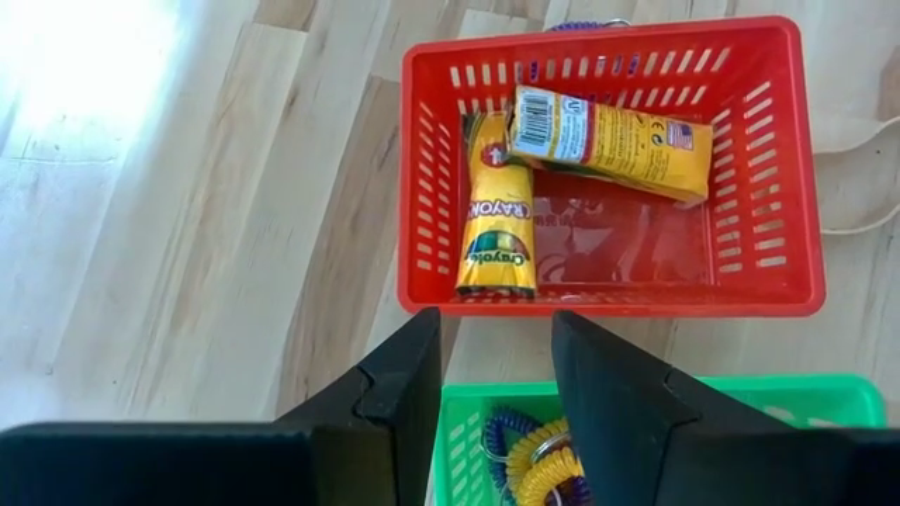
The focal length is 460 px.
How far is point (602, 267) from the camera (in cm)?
22.0
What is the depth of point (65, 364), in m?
0.260
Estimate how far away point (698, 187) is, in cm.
20.3
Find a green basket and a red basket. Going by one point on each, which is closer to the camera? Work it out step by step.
Green basket: pixel (813, 401), depth ≈ 16.7 cm
Red basket: pixel (639, 257), depth ≈ 21.8 cm
Comparison: 16.7 < 21.8
Closer to the camera: green basket
